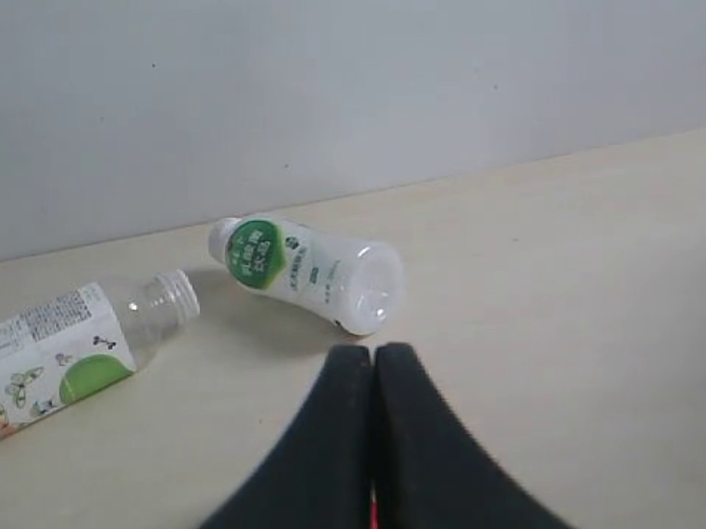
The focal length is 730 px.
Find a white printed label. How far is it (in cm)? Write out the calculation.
Location: (18, 371)
Edge pixels: (10, 319), (53, 410)
Size in the image = sqrt((53 - 10)^2 + (410 - 319)^2) = 101 px
True size: about 6.6 cm
Depth = focal length * true size / size in the image = 730 * 6.6 / 101 = 47.7 cm
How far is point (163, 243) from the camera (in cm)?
69.7
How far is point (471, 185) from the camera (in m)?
0.670
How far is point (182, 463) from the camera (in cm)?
42.9
